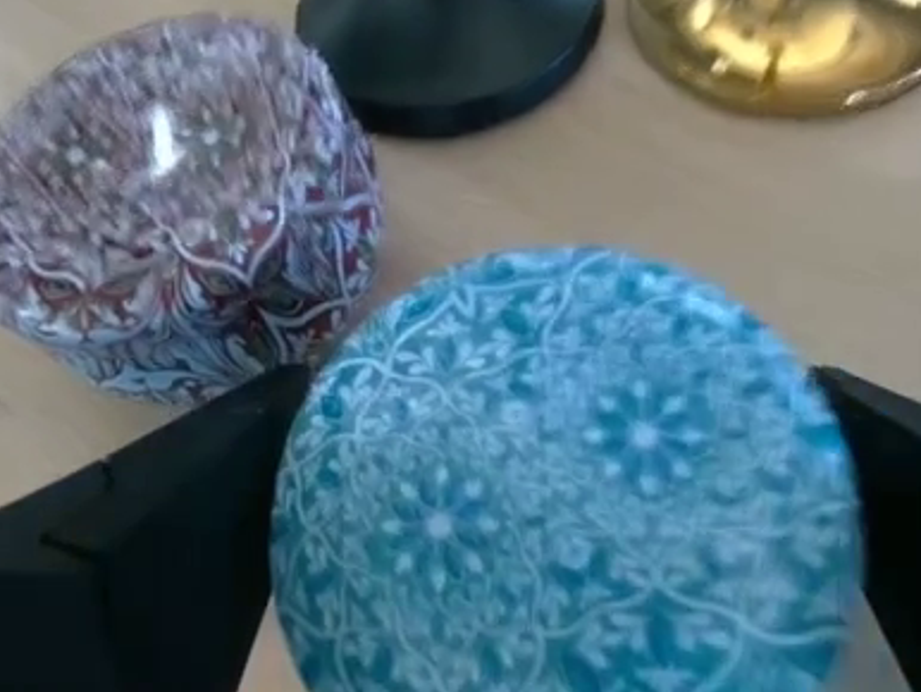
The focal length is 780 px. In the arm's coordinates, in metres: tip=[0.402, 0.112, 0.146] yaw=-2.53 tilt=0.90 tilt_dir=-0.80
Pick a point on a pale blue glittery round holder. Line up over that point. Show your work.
Pale blue glittery round holder: at (569, 473)
Spot straight below the gripper: (567, 398)
Error right in the picture ≈ 0.002 m
Error up in the picture ≈ -0.018 m
Picture right, in the arm's axes = (cos(yaw), sin(yaw)) = (cos(-2.53), sin(-2.53)) = (-0.819, -0.574)
Picture up, in the arm's axes = (-sin(yaw), cos(yaw)) = (0.574, -0.819)
Move = error right * picture right + error up * picture up = 0.002 * (-0.819, -0.574) + (-0.018) * (0.574, -0.819) = (-0.012, 0.014) m
Goal = tip + move = (0.402, 0.112) + (-0.012, 0.014) = (0.390, 0.126) m
Distance to move = sqrt((-0.012)^2 + 0.014^2) = 0.018 m
Lined up before the move (within 0.02 m)? 0.018 < 0.02, so yes
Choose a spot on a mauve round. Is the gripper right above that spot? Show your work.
Mauve round: at (175, 201)
Spot straight below the gripper: (567, 398)
Error right in the picture ≈ -0.052 m
Error up in the picture ≈ 0.023 m
Picture right, in the arm's axes = (cos(yaw), sin(yaw)) = (cos(-2.53), sin(-2.53)) = (-0.819, -0.574)
Picture up, in the arm's axes = (-sin(yaw), cos(yaw)) = (0.574, -0.819)
Move = error right * picture right + error up * picture up = -0.052 * (-0.819, -0.574) + 0.023 * (0.574, -0.819) = (0.056, 0.011) m
Goal = tip + move = (0.402, 0.112) + (0.056, 0.011) = (0.458, 0.123) m
Distance to move = sqrt(0.056^2 + 0.011^2) = 0.057 m
Lined up (within 0.02 m)? 0.057 >= 0.02, so no
